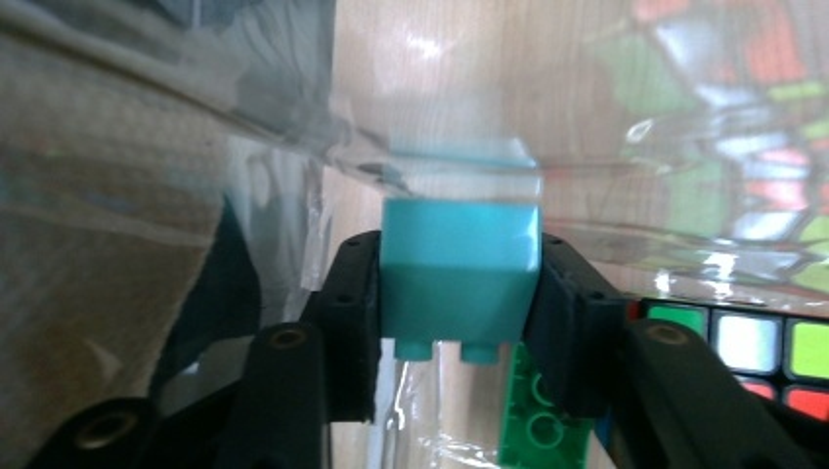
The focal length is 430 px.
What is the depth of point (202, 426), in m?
0.063
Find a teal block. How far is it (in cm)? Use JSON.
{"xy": [460, 268], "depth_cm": 9.0}
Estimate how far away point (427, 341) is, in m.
0.098
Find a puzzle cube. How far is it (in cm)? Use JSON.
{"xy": [753, 342], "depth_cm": 11.8}
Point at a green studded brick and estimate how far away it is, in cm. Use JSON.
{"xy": [523, 411], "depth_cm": 16.1}
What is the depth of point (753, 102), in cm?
17.3
